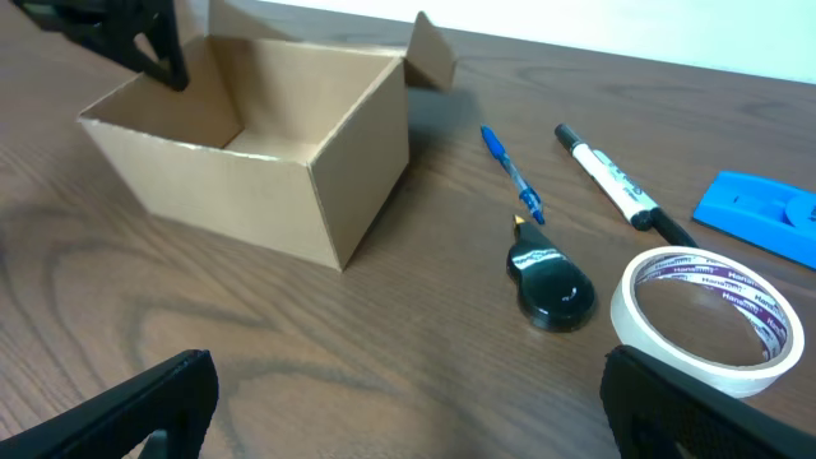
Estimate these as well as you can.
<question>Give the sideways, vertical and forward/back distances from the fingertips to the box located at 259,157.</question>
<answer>You'd move 0.084 meters left, 0.010 meters up and 0.160 meters forward.</answer>
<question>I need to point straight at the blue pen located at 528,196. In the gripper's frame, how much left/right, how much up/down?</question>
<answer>The in-plane displacement from the gripper axis to the blue pen located at 528,196 amounts to 0.098 meters right and 0.044 meters down.</answer>
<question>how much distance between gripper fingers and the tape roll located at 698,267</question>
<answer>0.256 meters.</answer>
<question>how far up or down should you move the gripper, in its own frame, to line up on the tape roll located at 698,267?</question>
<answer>For the arm to point straight at the tape roll located at 698,267, its up/down shift in the gripper's own frame is 0.062 meters down.</answer>
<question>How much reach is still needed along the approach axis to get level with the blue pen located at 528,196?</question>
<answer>The blue pen located at 528,196: 0.241 meters.</answer>
